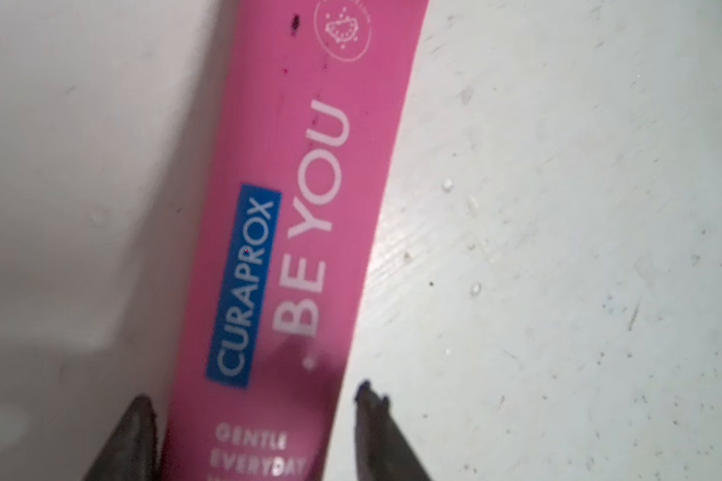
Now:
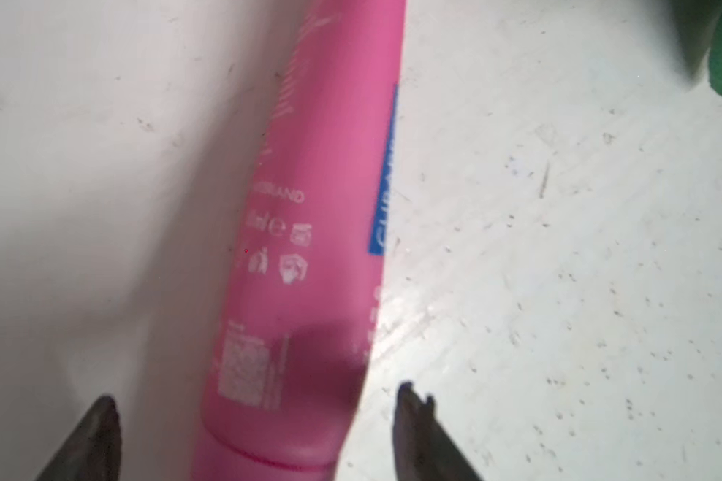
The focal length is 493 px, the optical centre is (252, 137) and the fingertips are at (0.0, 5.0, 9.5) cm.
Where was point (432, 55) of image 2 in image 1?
[550, 205]
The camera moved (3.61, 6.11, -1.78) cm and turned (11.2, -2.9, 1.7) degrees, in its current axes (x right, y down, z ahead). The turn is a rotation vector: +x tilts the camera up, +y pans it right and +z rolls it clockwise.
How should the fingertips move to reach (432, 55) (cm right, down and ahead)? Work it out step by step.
Same point in image 1: (550, 205)
Lens distortion: small
With the camera's turn undone = (550, 205) rotated by (-11.2, 2.9, -1.7) degrees = (604, 301)
Parallax in y = 301 - 55 = 246 px
Pixels from centre = 301 - 137 = 164 px
Depth = (focal length * move down - pixels from centre * move ahead) / parallax = (493 * 6.11 - 164 * (-1.78)) / 246 = (3012.23 - (-291.92)) / 246 = 3304.15 / 246 = 13.4 cm
Right of the camera = (x - centre x) * depth / focal length = (432 - 252) * 13.4 / 493 = 4.9 cm
Down from the camera = (y - centre y) * depth / focal length = (55 - 137) * 13.4 / 493 = -2.2 cm
From the fingertips = (right, down, depth) - fingertips = (4.9, -2.2, 13.4) - (0.0, 5.0, 9.5) = (4.9, -7.2, 3.9) cm
If I closed now, would that point be between the fingertips? no
